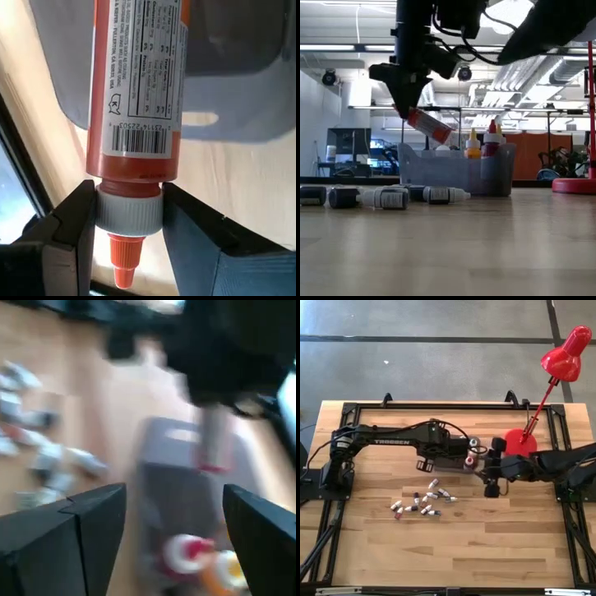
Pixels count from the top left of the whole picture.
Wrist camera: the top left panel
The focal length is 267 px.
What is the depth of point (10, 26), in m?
0.27
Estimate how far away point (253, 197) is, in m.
0.24
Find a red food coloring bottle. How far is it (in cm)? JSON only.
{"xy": [134, 81], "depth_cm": 8.6}
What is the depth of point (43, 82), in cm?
28.7
